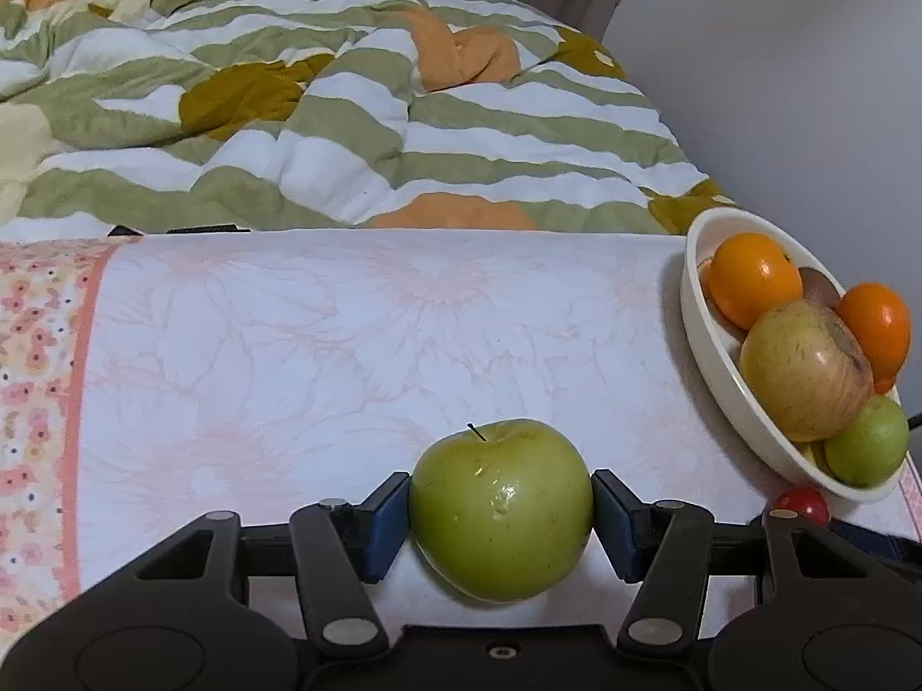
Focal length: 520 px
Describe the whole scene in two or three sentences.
A black two-jawed gripper is closed around a green apple over a pale surface with a pink floral pattern. To the right is a white bowl of fruit, with a small red object just below it. Behind the surface is bedding with green and white wavy stripes and orange and mustard patches, next to a plain pale wall.
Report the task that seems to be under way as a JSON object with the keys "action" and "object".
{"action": "grasping", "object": "green apple"}
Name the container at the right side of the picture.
It is a white oval bowl holding several pieces of fruit.
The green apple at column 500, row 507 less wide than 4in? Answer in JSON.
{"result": true}
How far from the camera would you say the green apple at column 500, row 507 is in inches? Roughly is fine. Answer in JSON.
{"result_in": 5}
